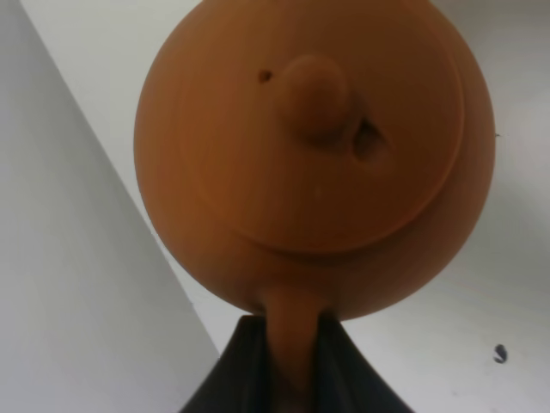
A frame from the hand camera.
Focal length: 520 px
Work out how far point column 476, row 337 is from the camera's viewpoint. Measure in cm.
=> 23.9 cm
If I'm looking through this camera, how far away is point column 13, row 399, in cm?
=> 38.9 cm
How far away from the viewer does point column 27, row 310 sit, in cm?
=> 40.6 cm
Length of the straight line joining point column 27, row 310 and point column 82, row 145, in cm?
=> 13.9 cm
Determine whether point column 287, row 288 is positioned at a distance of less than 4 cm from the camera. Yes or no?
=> No
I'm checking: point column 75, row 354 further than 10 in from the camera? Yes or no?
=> Yes
